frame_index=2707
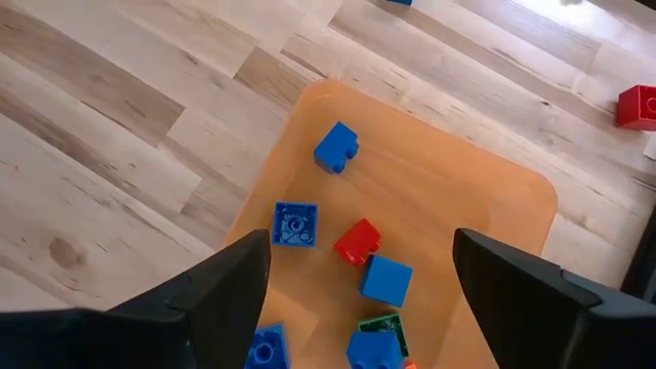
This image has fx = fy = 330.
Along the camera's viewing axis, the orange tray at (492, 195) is 11 in out.
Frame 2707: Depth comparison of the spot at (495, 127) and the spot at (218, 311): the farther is the spot at (495, 127).
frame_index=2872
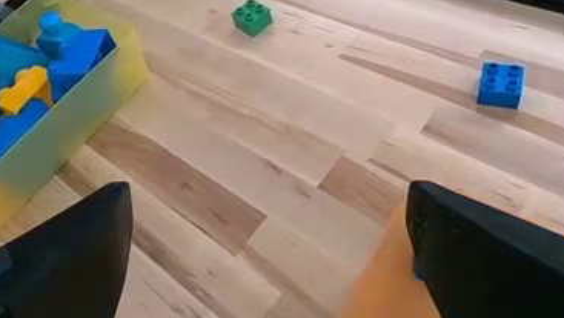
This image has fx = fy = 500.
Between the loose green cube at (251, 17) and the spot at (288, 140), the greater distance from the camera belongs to the loose green cube at (251, 17).
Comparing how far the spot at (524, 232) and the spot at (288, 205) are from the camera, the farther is the spot at (288, 205).
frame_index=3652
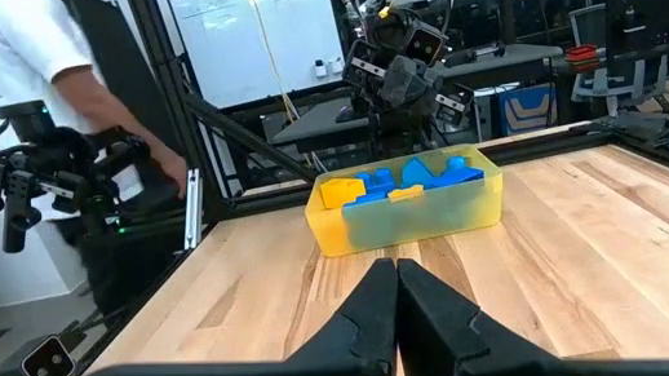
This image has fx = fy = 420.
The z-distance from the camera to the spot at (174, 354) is 17 in.
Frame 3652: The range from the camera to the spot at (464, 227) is 21 in.
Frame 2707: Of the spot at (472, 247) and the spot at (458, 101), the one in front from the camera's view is the spot at (472, 247).
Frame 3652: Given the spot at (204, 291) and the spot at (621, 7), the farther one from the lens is the spot at (621, 7).
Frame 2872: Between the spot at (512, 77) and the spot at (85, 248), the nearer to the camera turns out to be the spot at (85, 248).
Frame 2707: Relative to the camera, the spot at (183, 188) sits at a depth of 11 in.
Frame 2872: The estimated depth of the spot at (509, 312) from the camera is 3 in.
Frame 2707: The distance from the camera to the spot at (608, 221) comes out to 11 in.
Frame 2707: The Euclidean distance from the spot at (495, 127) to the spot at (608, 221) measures 5 in.
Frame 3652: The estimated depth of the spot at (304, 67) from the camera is 152 in.
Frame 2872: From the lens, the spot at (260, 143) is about 19 in away.
